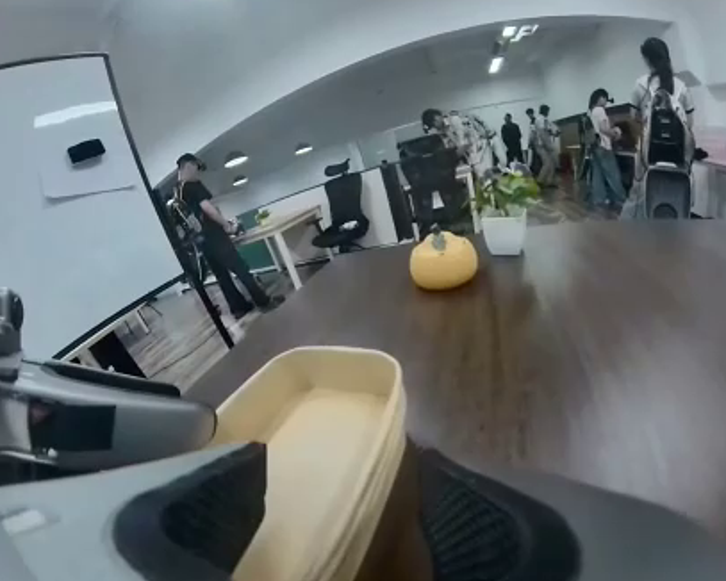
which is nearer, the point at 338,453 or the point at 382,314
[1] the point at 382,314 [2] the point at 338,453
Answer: 2
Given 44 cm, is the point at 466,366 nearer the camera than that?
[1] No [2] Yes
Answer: 2
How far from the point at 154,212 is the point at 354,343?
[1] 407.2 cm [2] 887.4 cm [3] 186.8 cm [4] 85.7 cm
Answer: 4
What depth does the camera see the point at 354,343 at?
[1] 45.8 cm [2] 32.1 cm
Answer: 2
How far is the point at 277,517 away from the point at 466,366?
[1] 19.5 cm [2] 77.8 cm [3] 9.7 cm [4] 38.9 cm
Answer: 1
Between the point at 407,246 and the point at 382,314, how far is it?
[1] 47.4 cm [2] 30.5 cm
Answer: 2
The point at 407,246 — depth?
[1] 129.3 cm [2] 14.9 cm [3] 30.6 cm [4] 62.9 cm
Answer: 4
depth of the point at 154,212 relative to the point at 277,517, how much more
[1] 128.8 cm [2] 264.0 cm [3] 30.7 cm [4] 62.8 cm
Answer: 4
